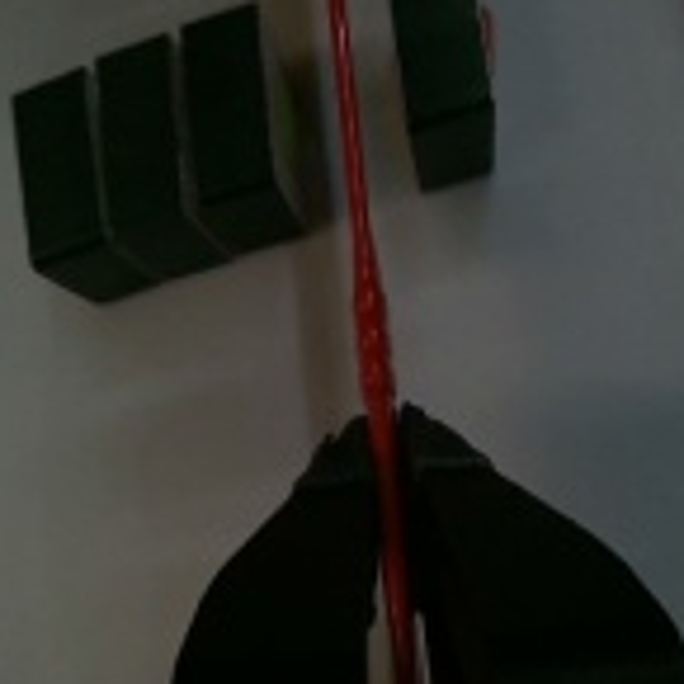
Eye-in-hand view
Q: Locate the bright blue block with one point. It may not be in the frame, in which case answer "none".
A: none
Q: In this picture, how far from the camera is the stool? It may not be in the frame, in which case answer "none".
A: none
Q: Camera-wise, the spot at pixel (162, 488) or the lone block, which is closer? It may not be in the frame, in which case answer "none".
A: The lone block
